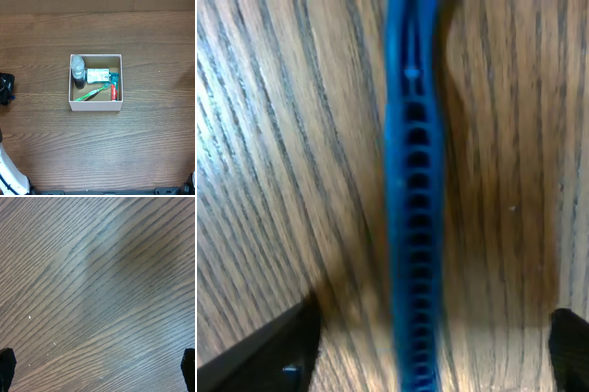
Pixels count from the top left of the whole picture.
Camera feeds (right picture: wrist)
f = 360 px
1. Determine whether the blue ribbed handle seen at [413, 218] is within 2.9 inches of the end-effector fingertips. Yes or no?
yes
